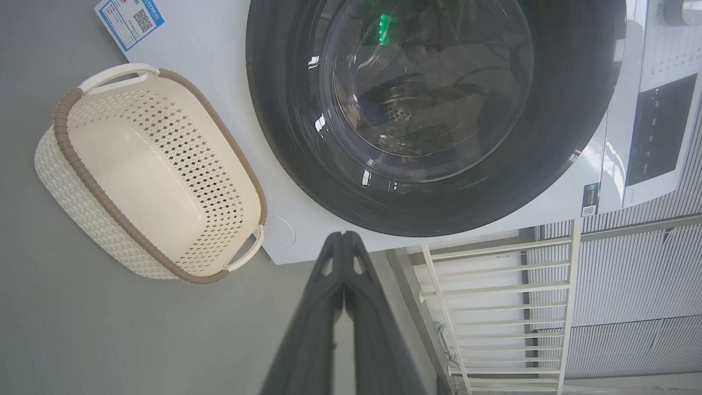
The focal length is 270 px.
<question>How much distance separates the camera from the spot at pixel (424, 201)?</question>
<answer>I'd say 43.4 cm.</answer>
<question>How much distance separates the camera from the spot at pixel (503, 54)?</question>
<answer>I'd say 34.7 cm.</answer>
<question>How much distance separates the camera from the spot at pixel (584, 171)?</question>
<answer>I'd say 38.9 cm.</answer>
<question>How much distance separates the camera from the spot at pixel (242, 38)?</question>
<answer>I'd say 37.3 cm.</answer>
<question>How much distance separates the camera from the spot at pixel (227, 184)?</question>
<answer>I'd say 49.5 cm.</answer>
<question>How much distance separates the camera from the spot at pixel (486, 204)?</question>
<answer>I'd say 40.9 cm.</answer>
